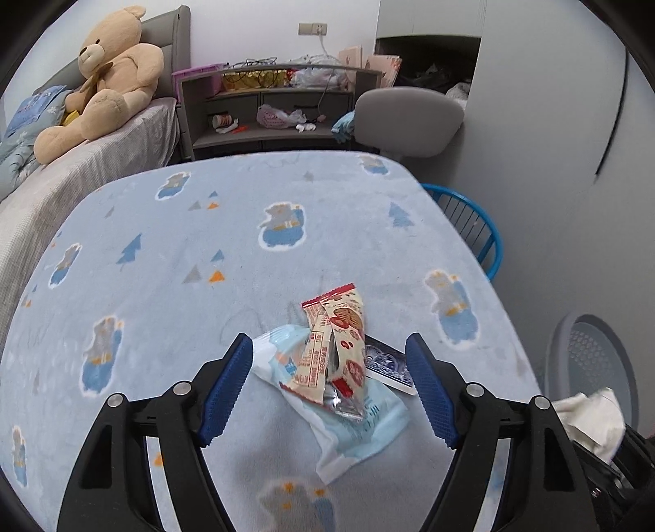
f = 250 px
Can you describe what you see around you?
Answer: I'm looking over a table covered with a light blue cloth printed with bears and trees, with a small pile of wrappers and packets on it. Behind it are a grey chair and a low shelf holding assorted items, and a large teddy bear sits on a bed or sofa to the left. A blue-backed seat and a grey bin are on the right.
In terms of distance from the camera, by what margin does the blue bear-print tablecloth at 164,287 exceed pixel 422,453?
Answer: Approximately 7.3 cm.
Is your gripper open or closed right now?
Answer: It's open.
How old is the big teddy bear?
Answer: I can't tell the teddy bear's age from a photo.
